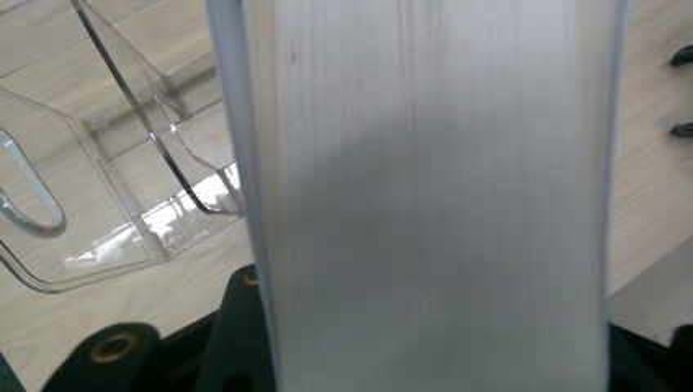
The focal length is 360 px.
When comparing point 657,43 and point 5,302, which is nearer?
point 5,302

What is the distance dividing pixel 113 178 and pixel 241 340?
29.9 centimetres

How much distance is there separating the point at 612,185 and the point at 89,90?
19.67 inches

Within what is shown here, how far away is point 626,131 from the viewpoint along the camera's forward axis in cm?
36.2

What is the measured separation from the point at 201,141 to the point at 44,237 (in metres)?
0.148

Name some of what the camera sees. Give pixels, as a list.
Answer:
- book (425,196)
- clear stand (123,188)

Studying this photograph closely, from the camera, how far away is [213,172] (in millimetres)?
311

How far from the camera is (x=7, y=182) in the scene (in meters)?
0.291

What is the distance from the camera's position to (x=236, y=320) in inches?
2.85

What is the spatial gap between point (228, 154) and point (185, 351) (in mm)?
262

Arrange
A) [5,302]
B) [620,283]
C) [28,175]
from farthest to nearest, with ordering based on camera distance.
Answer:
[620,283]
[5,302]
[28,175]

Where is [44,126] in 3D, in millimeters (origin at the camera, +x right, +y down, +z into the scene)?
(-255, -59, 296)

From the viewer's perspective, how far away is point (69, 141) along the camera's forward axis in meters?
0.299

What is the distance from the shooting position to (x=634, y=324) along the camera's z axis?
0.417 meters

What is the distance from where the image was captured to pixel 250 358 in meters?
0.063

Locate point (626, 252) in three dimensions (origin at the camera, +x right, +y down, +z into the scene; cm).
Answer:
(28.2, 5.7, 35.5)

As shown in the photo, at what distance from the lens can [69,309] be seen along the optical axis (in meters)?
0.293

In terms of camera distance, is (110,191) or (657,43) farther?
(657,43)
